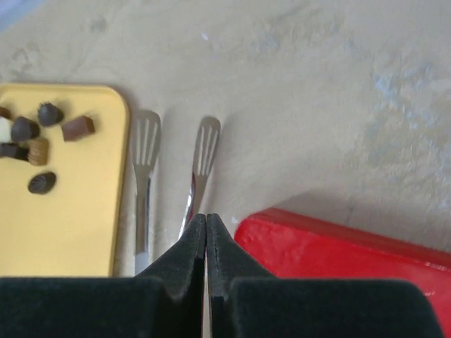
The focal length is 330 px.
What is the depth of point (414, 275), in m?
0.200
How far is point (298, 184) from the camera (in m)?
0.295
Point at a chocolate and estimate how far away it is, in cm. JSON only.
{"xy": [77, 128], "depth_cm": 36.2}
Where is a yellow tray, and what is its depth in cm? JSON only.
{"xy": [46, 235], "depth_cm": 40.1}
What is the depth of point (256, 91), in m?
0.308
